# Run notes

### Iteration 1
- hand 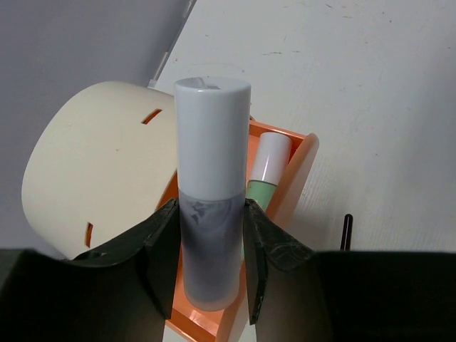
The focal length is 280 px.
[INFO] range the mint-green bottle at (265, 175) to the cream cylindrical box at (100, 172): 0.138 meters
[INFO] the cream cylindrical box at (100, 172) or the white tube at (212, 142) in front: the white tube
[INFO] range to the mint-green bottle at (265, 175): 0.235 meters
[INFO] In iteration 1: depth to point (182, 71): 0.573 meters

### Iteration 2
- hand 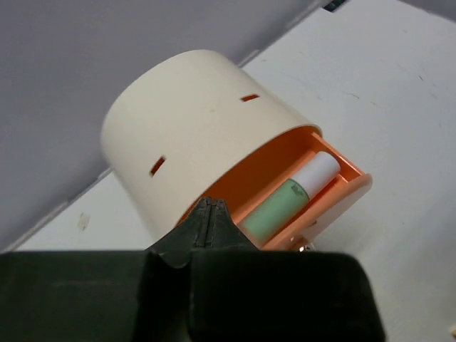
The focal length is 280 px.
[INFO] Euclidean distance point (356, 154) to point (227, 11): 0.364 meters

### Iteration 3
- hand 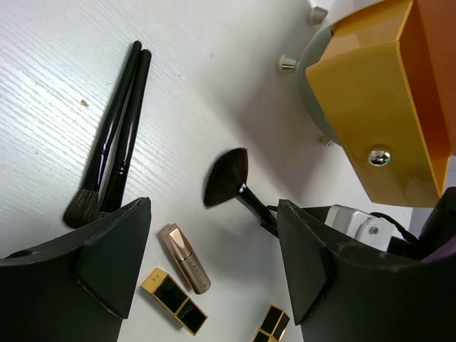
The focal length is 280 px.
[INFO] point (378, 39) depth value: 0.229 meters
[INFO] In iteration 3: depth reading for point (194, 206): 0.303 meters
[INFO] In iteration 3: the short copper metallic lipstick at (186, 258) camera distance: 0.277 meters

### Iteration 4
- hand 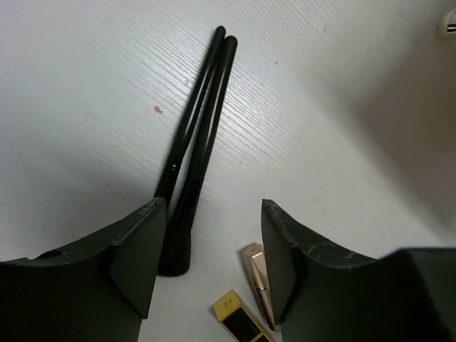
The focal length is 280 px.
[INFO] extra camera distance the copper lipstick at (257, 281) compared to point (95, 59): 0.044 meters
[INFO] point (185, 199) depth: 0.214 meters
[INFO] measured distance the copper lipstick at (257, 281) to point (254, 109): 0.143 meters
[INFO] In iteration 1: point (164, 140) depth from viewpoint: 0.229 meters
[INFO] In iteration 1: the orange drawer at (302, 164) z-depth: 0.217 meters
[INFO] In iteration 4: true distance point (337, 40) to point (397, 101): 0.084 meters
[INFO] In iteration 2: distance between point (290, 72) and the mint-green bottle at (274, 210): 0.429 meters
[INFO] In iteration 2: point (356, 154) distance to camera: 0.492 meters
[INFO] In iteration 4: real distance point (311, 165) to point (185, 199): 0.114 meters
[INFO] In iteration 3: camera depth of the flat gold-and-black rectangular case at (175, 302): 0.263 meters
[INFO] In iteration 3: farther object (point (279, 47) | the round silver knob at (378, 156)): point (279, 47)
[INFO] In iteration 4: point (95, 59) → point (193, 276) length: 0.182 meters
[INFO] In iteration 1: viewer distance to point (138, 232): 0.095 meters
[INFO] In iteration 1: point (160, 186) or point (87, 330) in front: point (87, 330)
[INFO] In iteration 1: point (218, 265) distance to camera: 0.134 meters
